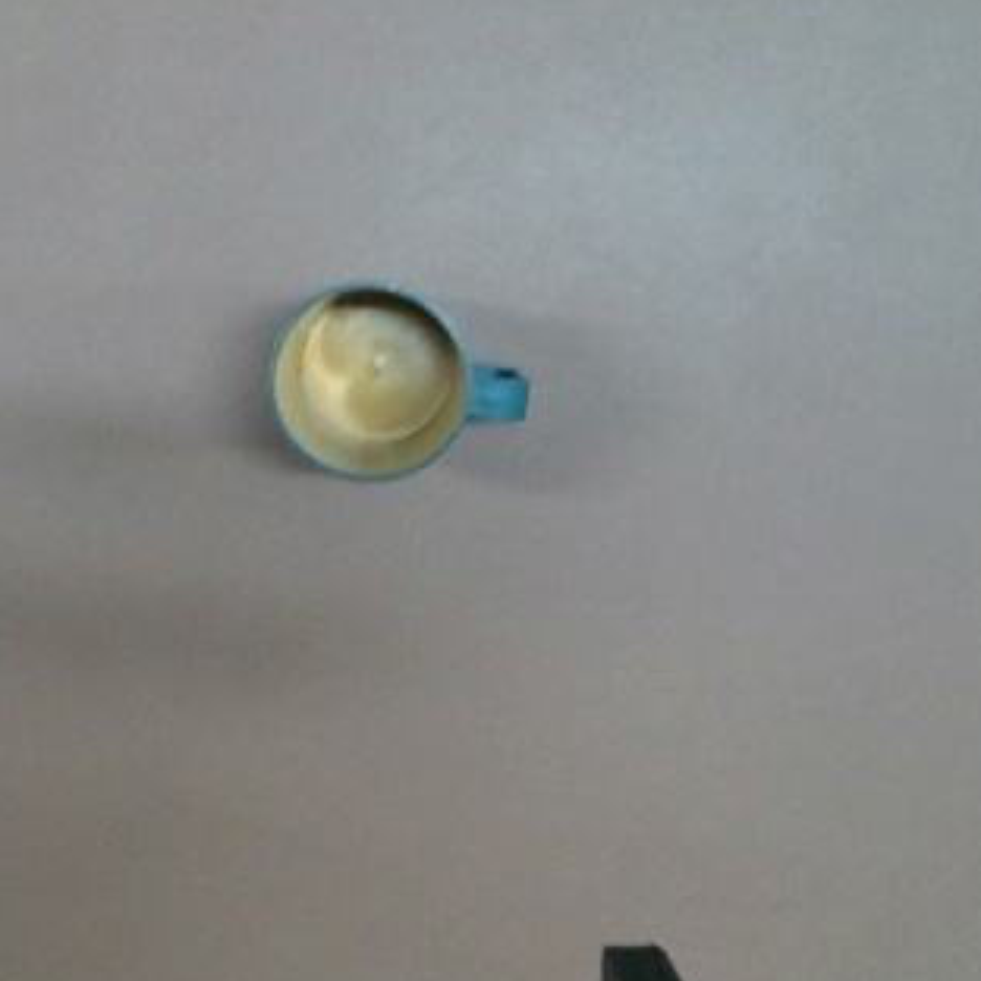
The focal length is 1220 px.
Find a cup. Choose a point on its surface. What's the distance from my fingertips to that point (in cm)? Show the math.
Where the fingertips would meet: pixel (251, 966), depth ≈ 16.4 cm
Cup: pixel (375, 385), depth ≈ 58.5 cm
Forward = object depth - fingertip depth = 58.5 - 16.4 = 42.1 cm
Right of the fingertips ≈ 3.2 cm
Down from the fingertips ≈ -12.6 cm
Distance = √(forward² + right² + down²) = √(42.1² + 3.2² + (-12.6)²) = 44.1 cm
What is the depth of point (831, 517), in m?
0.578
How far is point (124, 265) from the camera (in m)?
0.585
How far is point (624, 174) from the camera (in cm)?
55.7
